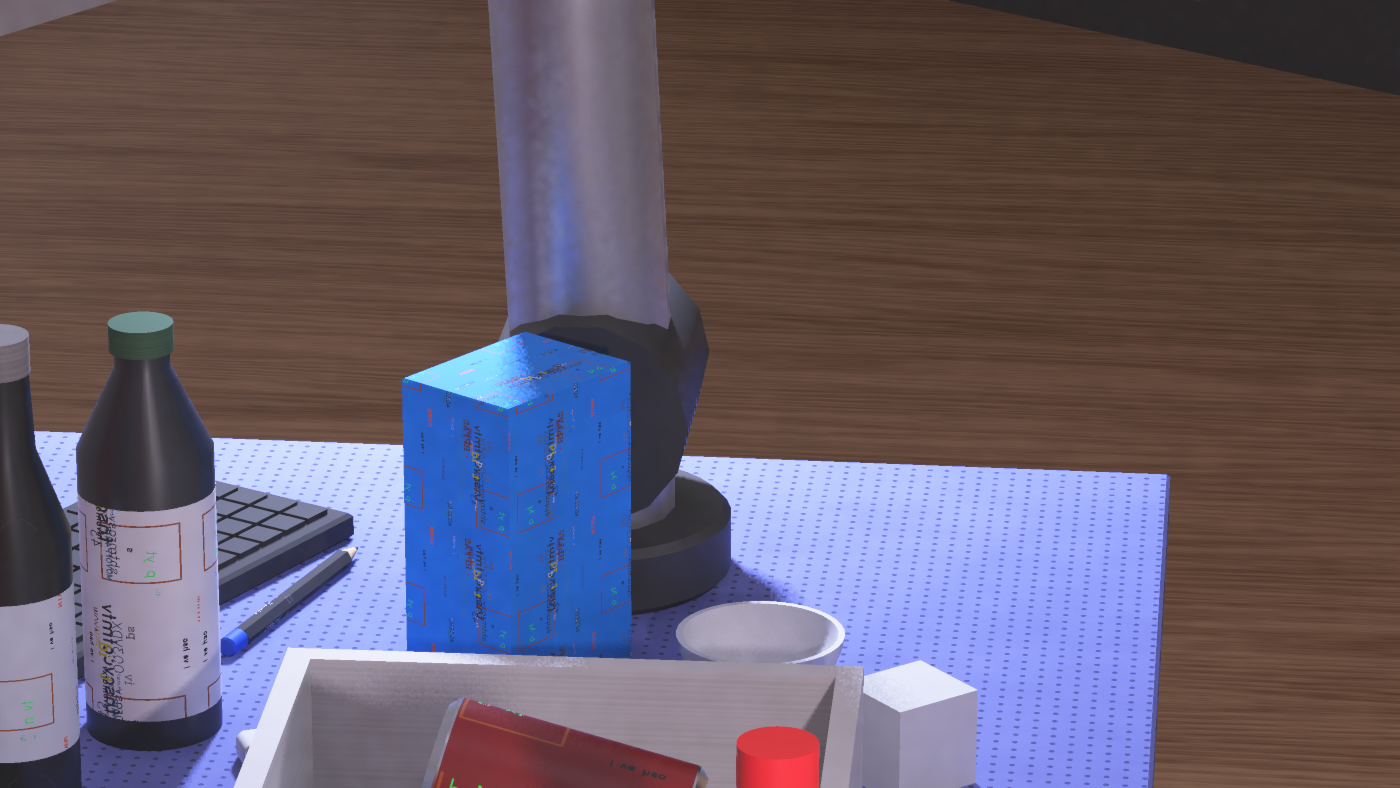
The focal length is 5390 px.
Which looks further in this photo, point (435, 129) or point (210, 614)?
point (435, 129)

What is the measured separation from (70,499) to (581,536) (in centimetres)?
36.9

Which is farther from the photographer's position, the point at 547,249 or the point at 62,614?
the point at 547,249

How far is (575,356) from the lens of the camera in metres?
2.57

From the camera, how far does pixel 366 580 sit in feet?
8.88

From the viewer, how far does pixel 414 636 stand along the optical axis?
101.57 inches

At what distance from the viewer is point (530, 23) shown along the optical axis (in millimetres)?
2588

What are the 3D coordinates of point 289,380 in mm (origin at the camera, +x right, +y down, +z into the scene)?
(-395, -13, 5182)

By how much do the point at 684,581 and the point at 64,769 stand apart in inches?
15.15

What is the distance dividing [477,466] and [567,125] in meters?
0.19

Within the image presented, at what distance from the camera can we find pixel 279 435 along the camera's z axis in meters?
5.04

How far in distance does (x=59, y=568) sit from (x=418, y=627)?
0.813 ft

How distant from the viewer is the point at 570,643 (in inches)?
101.33

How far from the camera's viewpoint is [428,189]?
226.07 inches

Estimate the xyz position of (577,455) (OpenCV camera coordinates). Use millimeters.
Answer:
(-58, 29, 2546)

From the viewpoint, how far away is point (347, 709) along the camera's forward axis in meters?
2.43

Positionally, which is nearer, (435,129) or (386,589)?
(386,589)
